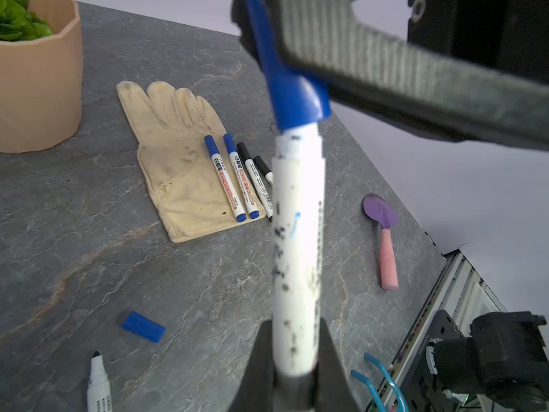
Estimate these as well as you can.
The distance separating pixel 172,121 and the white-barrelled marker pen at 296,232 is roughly 35.0 cm.
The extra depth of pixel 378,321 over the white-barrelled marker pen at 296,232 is 28.5 cm.
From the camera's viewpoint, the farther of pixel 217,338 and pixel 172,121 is pixel 172,121.
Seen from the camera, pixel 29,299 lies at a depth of 20.3 cm.
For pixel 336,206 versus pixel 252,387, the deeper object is pixel 336,206.
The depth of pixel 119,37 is 39.8 cm.
